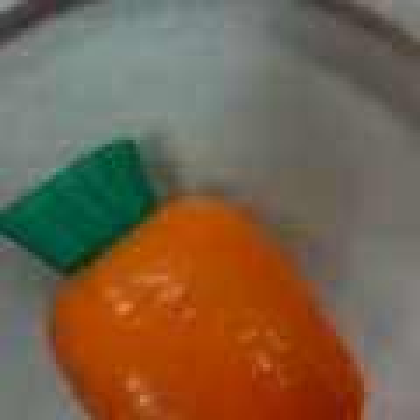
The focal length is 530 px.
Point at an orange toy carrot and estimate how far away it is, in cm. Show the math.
Position in the image: (201, 306)
Edges: (72, 381), (273, 255)
Span in the image = √((273 - 72)² + (381 - 255)²) = 237 px
Physical span ≈ 3.0 cm
Distance from the camera = focal length · physical span / span in the image = 530 · 3.0 / 237 = 6.7 cm
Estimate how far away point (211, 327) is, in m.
0.063
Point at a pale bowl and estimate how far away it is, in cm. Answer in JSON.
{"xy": [288, 113], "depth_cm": 8.3}
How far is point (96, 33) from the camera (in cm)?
7.9
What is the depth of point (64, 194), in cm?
6.6
